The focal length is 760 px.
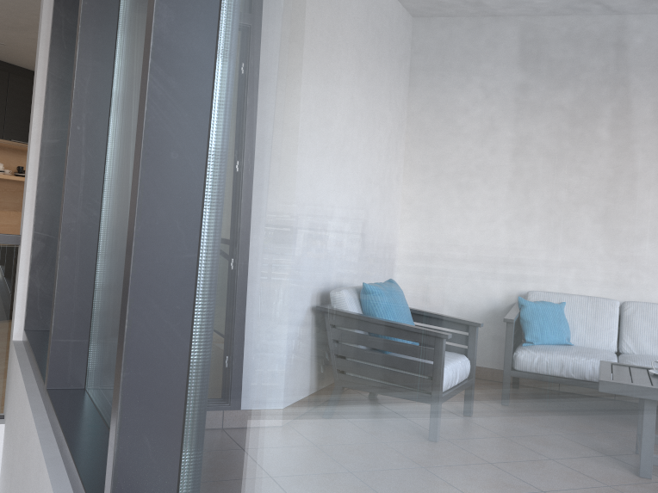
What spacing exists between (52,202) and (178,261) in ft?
8.10

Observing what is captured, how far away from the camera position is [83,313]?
2520mm

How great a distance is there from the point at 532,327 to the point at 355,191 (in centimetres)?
33

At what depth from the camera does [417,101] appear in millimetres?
751

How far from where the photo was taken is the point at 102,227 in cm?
248

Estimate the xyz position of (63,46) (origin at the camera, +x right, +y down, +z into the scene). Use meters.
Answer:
(-1.27, -0.96, 3.59)

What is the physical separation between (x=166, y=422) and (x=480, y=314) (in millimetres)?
911

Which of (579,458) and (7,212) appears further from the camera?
(7,212)

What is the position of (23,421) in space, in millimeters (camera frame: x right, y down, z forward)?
(-1064, 609, 2666)

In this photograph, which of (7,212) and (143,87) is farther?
(7,212)

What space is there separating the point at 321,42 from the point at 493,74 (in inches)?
15.1

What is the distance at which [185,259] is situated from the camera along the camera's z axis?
140cm

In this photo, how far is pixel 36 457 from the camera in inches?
85.1

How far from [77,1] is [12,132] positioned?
475 centimetres

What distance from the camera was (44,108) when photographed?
3.57 m

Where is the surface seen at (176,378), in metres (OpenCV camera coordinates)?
(-0.28, 0.24, 1.40)

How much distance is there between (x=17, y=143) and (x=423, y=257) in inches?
317

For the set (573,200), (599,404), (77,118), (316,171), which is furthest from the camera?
(77,118)

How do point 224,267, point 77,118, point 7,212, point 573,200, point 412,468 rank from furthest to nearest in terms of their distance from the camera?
point 7,212 → point 77,118 → point 224,267 → point 412,468 → point 573,200

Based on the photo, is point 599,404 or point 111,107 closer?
point 599,404

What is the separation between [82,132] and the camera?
248 cm

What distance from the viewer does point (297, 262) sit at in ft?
3.26

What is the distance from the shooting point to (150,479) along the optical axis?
4.57ft
